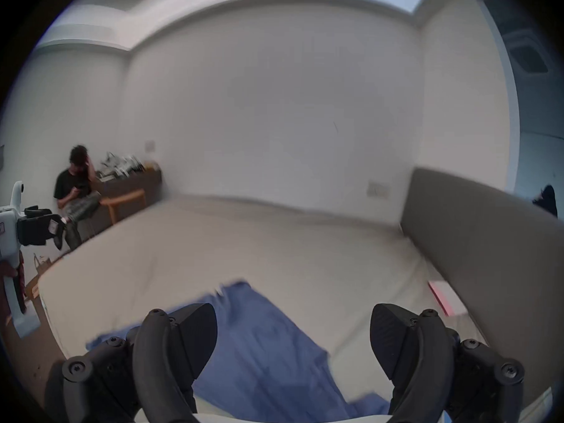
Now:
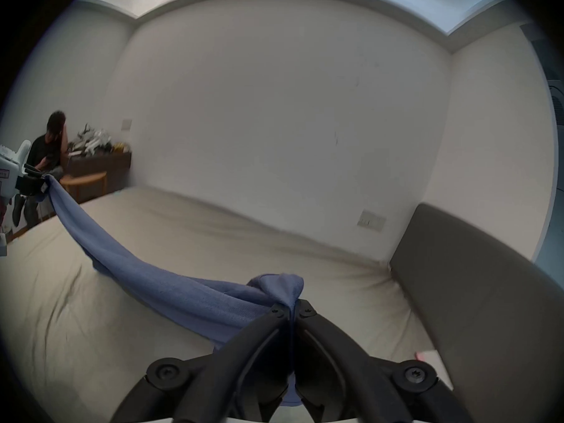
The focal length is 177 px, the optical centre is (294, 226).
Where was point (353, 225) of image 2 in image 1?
[364, 196]
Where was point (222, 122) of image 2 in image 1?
[243, 132]
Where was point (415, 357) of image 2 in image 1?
[428, 282]
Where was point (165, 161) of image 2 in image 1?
[197, 172]
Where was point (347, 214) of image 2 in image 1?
[357, 188]
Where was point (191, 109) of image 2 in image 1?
[212, 125]
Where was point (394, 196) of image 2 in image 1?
[393, 166]
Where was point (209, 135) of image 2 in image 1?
[234, 144]
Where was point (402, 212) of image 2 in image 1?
[402, 179]
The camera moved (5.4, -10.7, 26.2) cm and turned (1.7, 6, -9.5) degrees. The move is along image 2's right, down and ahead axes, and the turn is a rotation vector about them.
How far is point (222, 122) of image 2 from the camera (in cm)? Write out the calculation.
Match in image 1: (243, 132)
Lens distortion: too large to triangulate
Depth by eye ≈ 93.3 cm
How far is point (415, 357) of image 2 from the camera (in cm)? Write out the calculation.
Match in image 1: (428, 282)
Lens distortion: too large to triangulate
Depth by eye ≈ 43.2 cm
